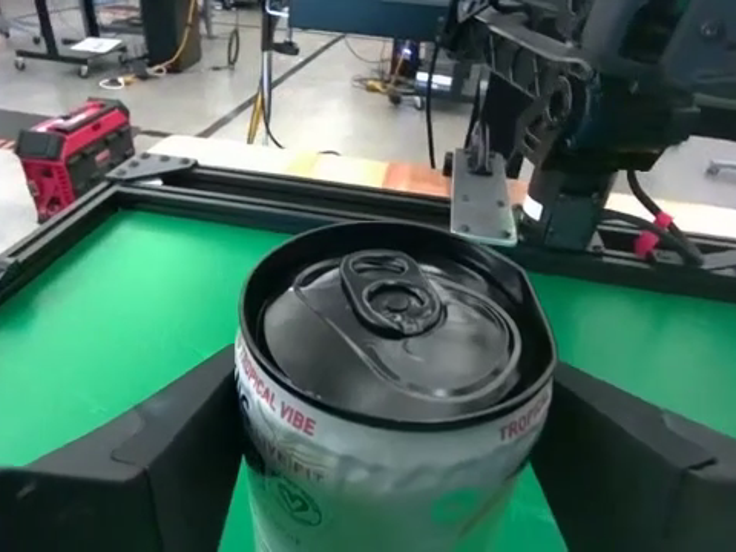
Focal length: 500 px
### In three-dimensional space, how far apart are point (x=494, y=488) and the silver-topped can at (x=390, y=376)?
It comes to 2.6 centimeters.

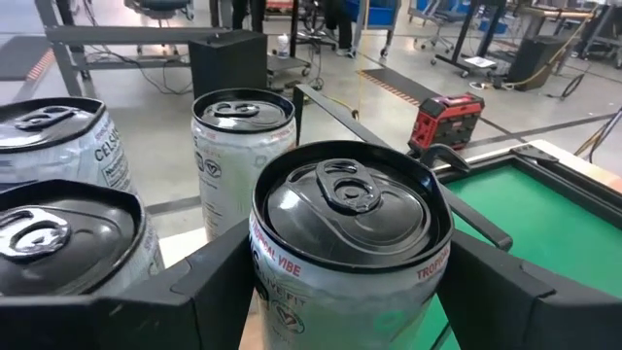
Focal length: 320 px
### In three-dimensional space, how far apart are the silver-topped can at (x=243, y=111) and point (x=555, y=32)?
It comes to 513.1 centimeters.

